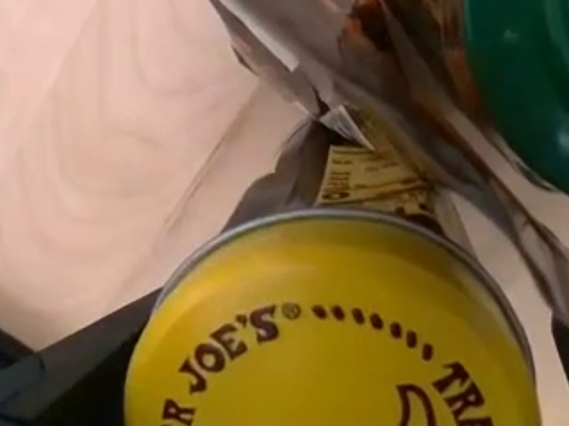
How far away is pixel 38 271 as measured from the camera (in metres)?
0.19

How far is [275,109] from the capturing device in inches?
6.31

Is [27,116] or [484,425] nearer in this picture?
[484,425]

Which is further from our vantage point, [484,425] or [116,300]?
[116,300]

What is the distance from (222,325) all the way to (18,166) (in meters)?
0.14

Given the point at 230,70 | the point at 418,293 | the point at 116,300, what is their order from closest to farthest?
the point at 418,293 → the point at 230,70 → the point at 116,300

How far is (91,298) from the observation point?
187 millimetres

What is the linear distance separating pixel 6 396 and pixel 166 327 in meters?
0.02

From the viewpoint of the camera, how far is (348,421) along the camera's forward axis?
0.06 metres

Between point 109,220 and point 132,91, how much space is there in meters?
0.04

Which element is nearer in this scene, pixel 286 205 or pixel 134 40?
pixel 286 205

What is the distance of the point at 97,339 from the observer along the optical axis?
0.08 m

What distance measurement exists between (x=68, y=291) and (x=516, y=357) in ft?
0.52

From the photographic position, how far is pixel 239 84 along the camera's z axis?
159mm

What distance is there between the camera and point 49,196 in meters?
0.18

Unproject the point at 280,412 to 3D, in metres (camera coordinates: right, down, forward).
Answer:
(0.000, 0.021, 0.061)

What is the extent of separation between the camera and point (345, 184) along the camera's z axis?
0.08m

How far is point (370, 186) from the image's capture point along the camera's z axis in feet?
0.25

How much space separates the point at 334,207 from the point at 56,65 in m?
0.13

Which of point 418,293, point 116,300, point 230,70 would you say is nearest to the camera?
point 418,293

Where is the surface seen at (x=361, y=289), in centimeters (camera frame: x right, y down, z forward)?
(0.8, 0.8, 5.7)

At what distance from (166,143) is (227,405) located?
0.381 feet

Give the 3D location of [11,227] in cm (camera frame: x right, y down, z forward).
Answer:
(-8.3, 0.4, 18.3)
